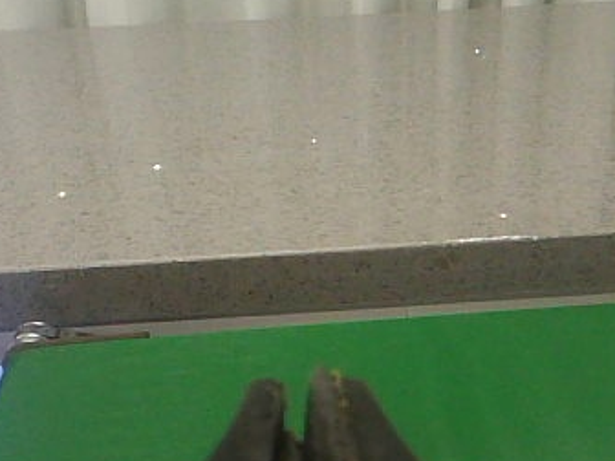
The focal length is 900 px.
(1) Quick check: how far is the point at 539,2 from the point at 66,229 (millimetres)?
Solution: Approx. 804 mm
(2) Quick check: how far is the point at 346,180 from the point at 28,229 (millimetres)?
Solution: Approx. 220 mm
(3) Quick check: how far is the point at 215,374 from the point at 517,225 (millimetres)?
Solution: Approx. 216 mm
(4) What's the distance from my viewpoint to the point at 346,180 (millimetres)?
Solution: Approx. 641 mm
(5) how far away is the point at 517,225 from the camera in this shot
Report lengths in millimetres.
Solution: Approx. 561 mm
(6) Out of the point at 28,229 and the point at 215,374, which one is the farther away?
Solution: The point at 28,229
